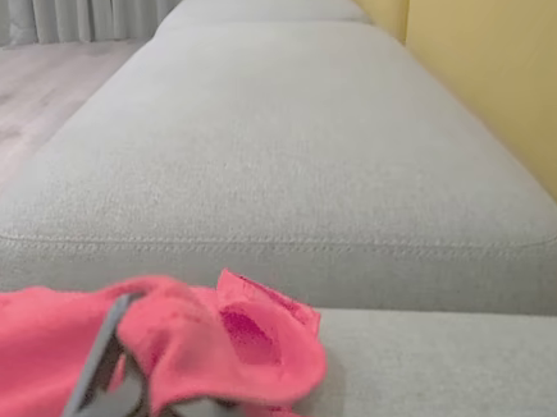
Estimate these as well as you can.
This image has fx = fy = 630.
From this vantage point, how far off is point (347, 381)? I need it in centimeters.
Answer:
29.8 centimeters.
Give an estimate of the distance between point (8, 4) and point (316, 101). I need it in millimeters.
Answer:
3177 millimeters.
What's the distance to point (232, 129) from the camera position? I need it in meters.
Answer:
0.693 meters.
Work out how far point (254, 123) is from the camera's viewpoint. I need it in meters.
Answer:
0.717 meters.
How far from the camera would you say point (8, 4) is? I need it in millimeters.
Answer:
3389 millimeters.
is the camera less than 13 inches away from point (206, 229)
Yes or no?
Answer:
No.
